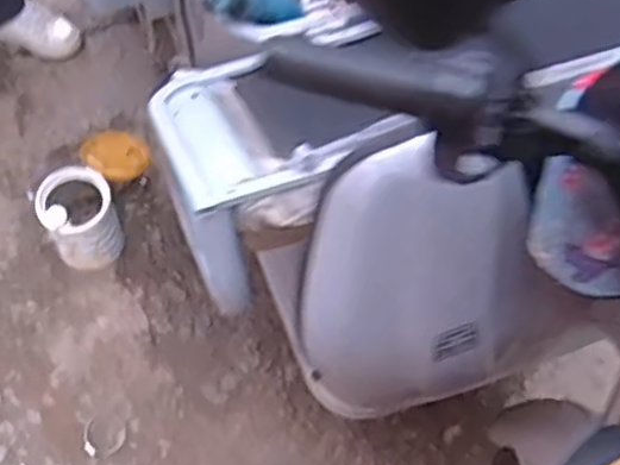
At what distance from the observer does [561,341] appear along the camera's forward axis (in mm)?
866

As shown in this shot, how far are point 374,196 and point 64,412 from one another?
0.88 m

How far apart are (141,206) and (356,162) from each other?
3.034ft

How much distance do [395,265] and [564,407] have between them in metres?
0.48

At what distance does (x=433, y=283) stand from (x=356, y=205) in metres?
0.11

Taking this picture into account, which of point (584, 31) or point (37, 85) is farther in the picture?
point (37, 85)

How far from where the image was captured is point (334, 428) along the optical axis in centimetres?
134.3

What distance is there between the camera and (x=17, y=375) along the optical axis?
136.2 cm

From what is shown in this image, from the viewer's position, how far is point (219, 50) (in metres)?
1.14

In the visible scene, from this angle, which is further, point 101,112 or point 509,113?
point 101,112

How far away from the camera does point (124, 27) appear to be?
5.736ft

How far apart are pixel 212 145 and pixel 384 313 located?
0.889ft

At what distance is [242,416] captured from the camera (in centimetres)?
136.3

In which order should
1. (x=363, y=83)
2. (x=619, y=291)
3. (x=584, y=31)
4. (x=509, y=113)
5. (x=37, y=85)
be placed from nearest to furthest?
(x=509, y=113) → (x=363, y=83) → (x=619, y=291) → (x=584, y=31) → (x=37, y=85)

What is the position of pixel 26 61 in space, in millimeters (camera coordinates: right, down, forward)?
(-606, -367, 1661)

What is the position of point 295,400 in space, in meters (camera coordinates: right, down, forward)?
(-0.025, 0.291, 1.362)

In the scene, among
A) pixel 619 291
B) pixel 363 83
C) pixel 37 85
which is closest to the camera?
pixel 363 83

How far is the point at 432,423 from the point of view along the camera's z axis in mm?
1358

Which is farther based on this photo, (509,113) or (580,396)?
(580,396)

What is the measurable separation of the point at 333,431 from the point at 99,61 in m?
0.94

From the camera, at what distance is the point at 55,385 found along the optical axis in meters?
1.36

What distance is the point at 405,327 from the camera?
0.74 meters

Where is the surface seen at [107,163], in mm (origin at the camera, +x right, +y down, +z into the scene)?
(-371, -126, 1428)
